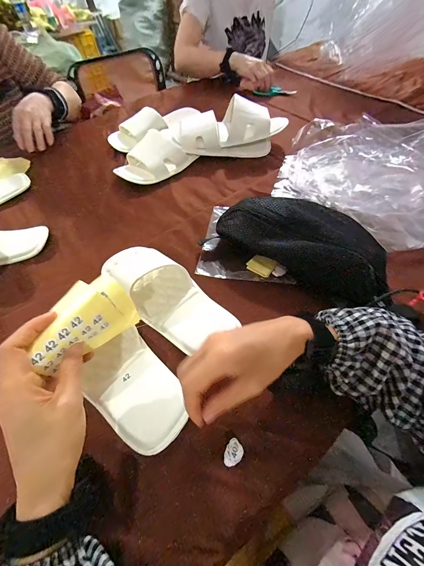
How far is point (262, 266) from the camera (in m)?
0.408
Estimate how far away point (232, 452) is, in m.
0.267
